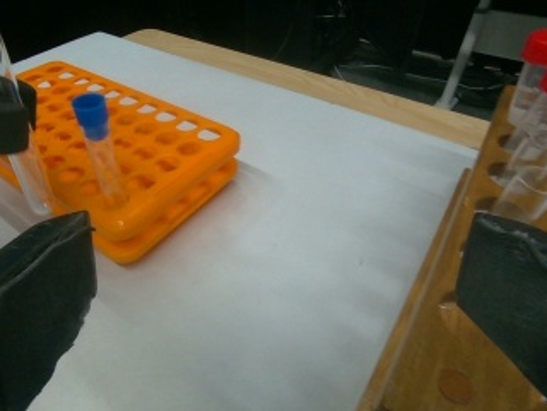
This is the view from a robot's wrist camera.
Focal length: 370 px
I'd like the distance from the camera to the point at <274, 339>. Answer in m. Answer: I'd estimate 0.211 metres.
Estimate the distance from the camera to the point at <137, 262>. Answer in m. Answer: Depth: 0.243 metres.
how far is the point at <137, 262> from the wooden rack at <429, 283> in real life
Answer in m. Answer: It's about 0.181 metres.
Figure out whether the wooden rack at <429, 283> or the point at <168, 247> is nearer the camera. Answer: The wooden rack at <429, 283>, it seems.
